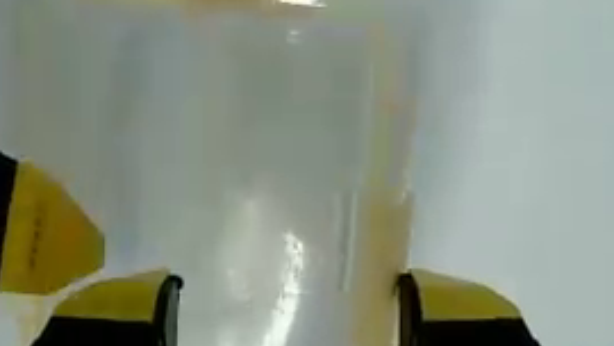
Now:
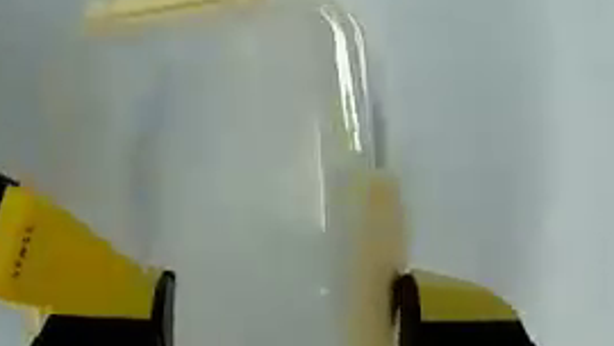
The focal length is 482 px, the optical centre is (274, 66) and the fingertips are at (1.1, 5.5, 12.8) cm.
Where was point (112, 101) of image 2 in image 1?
[102, 70]
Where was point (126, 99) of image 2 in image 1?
[119, 69]
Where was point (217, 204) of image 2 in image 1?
[223, 196]
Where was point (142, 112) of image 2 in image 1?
[138, 87]
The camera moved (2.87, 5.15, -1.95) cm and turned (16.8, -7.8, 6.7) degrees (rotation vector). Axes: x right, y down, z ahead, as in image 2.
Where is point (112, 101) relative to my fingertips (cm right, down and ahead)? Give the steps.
Same point in image 1: (102, 70)
Lens distortion: small
Corrected for the turn = (102, 70) rotated by (-16.8, 7.8, -6.7) degrees = (176, 230)
Parallax in y = 230 - 101 = 129 px
Pixels from centre = 230 - 66 = 164 px
Depth = (focal length * move down - pixels from centre * move ahead) / parallax = (482 * 5.15 - 164 * (-1.95)) / 129 = (2482.3 - (-319.8)) / 129 = 2802.1 / 129 = 21.7 cm
Right of the camera: about -7.6 cm
Down from the camera: about 1.6 cm
Offset = (right, down, depth) - fingertips = (-7.6, 1.6, 21.7) - (1.1, 5.5, 12.8) = (-8.7, -3.9, 8.9) cm
Would the fingertips close on that exact spot? no
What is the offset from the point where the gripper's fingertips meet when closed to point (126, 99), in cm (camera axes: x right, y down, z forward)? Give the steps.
Same point in image 1: (119, 69)
Lens distortion: small
Corrected for the turn = (119, 69) rotated by (-16.8, 7.8, -6.7) degrees = (193, 227)
Parallax in y = 227 - 99 = 128 px
Pixels from centre = 227 - 66 = 161 px
Depth = (focal length * move down - pixels from centre * move ahead) / parallax = (482 * 5.15 - 161 * (-1.95)) / 128 = (2482.3 - (-313.95)) / 128 = 2796.25 / 128 = 21.8 cm
Right of the camera: about -7.0 cm
Down from the camera: about 1.5 cm
Offset = (right, down, depth) - fingertips = (-7.0, 1.5, 21.8) - (1.1, 5.5, 12.8) = (-8.1, -4.0, 9.0) cm
Would the fingertips close on that exact spot? no
